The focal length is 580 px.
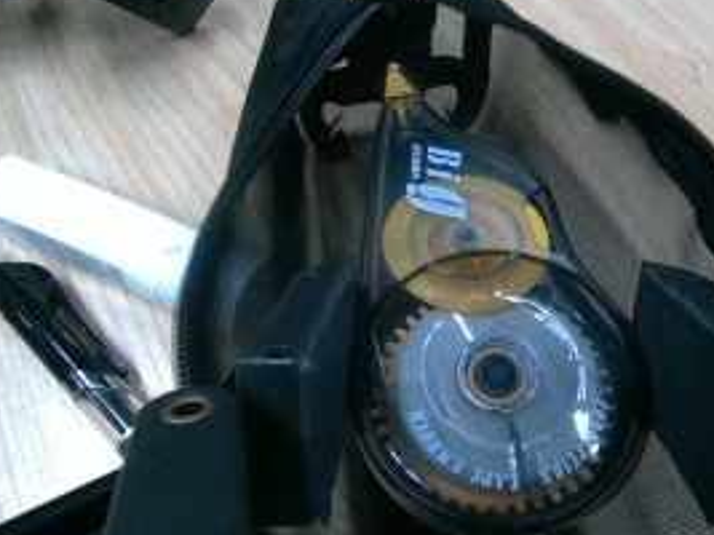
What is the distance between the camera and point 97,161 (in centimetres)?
20.8

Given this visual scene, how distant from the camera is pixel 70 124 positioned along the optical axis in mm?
217

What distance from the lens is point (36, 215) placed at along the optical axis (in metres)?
0.172

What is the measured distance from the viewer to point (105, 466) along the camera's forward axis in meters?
0.157

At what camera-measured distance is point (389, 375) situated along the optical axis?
0.087 metres

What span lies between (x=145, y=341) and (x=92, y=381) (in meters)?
0.019

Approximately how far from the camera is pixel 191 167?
20.5 cm

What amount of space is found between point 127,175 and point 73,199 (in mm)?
34

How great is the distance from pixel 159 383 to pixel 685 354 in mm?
136

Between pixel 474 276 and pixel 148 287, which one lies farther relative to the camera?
pixel 148 287

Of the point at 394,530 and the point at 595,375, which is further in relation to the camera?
the point at 394,530

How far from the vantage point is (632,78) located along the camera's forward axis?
0.723ft

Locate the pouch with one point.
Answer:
[659,185]

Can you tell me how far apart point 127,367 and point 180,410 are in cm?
10.8

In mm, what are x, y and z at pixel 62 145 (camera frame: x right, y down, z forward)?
(-98, -41, 212)

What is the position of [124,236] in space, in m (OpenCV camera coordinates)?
(-0.061, -0.008, 0.165)

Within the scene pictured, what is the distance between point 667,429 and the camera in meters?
0.081

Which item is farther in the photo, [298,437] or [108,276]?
[108,276]
